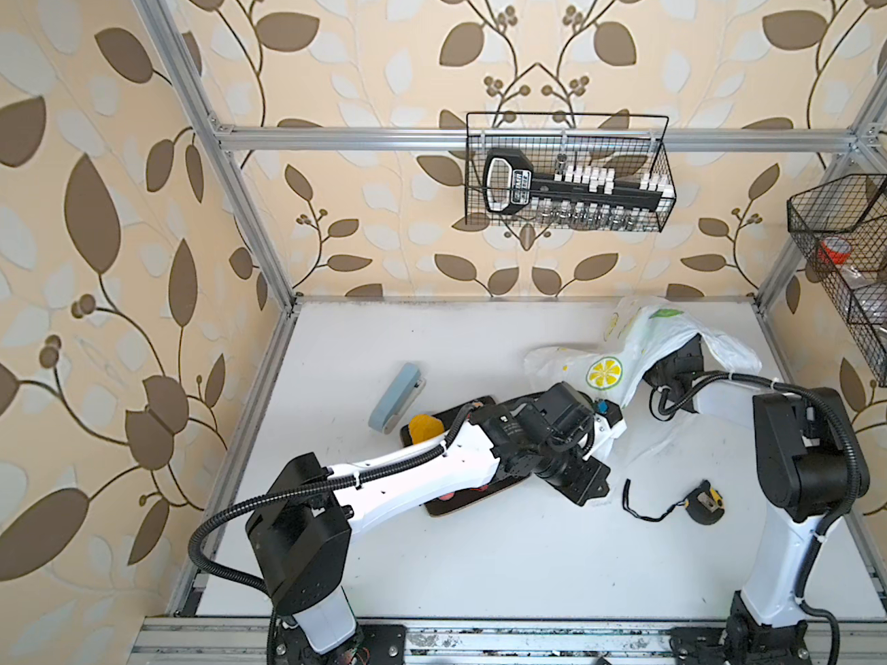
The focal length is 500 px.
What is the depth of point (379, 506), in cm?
46.2
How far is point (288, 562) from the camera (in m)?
0.445
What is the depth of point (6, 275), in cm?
56.3
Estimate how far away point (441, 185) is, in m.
1.022
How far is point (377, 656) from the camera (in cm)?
74.7
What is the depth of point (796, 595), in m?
0.604
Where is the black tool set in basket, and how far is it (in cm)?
(586, 193), 83.2 cm
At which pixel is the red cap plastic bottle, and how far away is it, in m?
(880, 295), 0.801 m
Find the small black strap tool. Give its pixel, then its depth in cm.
(704, 505), 87.7 cm
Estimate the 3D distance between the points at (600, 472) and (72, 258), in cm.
74.7
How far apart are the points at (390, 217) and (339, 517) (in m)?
0.780
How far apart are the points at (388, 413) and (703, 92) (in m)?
0.818
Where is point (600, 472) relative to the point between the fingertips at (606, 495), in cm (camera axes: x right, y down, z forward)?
-2.9, -5.6, -9.2
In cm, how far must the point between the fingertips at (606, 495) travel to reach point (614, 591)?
19.3
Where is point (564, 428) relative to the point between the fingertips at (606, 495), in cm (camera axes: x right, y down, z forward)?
-8.2, -12.1, -12.9
